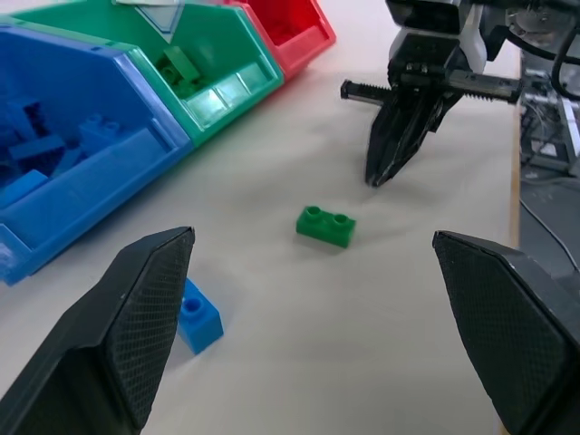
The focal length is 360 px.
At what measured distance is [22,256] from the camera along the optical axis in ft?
0.520

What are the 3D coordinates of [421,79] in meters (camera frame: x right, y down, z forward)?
(0.085, -0.090, 0.228)

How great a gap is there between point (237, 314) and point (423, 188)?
0.149 meters

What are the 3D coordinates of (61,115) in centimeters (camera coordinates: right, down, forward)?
(-16.8, -7.6, 25.9)

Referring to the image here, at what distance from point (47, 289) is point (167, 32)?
252 mm

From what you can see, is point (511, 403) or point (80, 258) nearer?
point (511, 403)

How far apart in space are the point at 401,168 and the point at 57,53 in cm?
23.4

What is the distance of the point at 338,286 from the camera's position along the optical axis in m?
0.184

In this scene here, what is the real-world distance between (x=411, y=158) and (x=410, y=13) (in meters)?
0.089

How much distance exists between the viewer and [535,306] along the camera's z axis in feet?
0.206

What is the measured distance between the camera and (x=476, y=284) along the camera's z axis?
8.1cm

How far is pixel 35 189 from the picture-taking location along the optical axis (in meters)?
0.169

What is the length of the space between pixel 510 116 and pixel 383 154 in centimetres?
16.7

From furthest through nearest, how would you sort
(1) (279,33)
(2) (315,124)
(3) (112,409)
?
(1) (279,33)
(2) (315,124)
(3) (112,409)

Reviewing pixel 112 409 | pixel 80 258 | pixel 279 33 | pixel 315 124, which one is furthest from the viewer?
pixel 279 33

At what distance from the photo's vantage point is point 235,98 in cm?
26.6

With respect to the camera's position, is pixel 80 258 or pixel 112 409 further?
pixel 80 258

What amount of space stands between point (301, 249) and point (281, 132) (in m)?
0.130

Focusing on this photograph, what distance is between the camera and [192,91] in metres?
0.314

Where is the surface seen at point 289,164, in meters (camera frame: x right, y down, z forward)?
(0.000, -0.040, 0.263)

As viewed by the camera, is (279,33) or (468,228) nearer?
(468,228)

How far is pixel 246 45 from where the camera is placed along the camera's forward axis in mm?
299

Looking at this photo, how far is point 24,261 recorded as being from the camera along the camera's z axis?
0.159 meters
